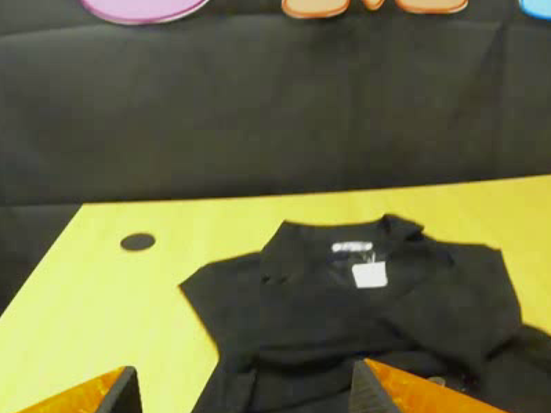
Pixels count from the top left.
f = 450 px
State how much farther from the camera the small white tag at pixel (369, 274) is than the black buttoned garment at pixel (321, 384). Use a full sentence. The front-to-back separation from the black buttoned garment at pixel (321, 384) back to the small white tag at pixel (369, 274) is 142 millimeters.
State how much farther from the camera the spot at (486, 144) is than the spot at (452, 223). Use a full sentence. The front-to-back separation from the spot at (452, 223) back to the spot at (486, 144) is 151 millimeters.
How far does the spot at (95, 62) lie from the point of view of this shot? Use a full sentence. Looking through the camera, the spot at (95, 62) is about 642 millimeters away.
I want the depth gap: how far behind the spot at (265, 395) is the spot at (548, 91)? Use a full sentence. From the viewpoint, the spot at (548, 91) is farther than the spot at (265, 395) by approximately 373 millimeters.
